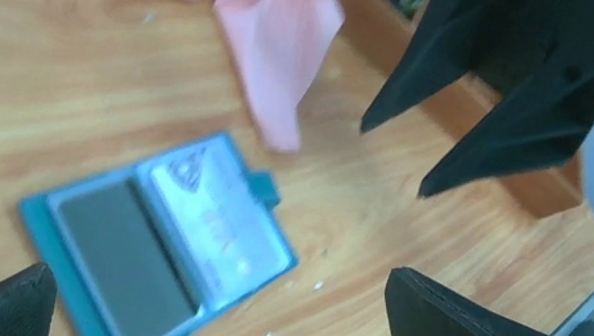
the depth at the spot at x=376, y=290?
Answer:
In this image, the depth of the spot at x=376, y=290 is roughly 42.8 cm.
What is the Euclidean distance between the spot at x=53, y=24 and the spot at x=540, y=289?
Answer:
The direct distance between the spot at x=53, y=24 and the spot at x=540, y=289 works out to 49.9 cm.
How far back from the lens is the spot at x=270, y=107?
Answer:
Looking through the camera, the spot at x=270, y=107 is about 41.8 cm away.
I'm trying to tell which is farther from the camera, the spot at x=426, y=189 or the spot at x=470, y=69.
Answer:
For the spot at x=426, y=189 versus the spot at x=470, y=69, the deeper object is the spot at x=470, y=69.
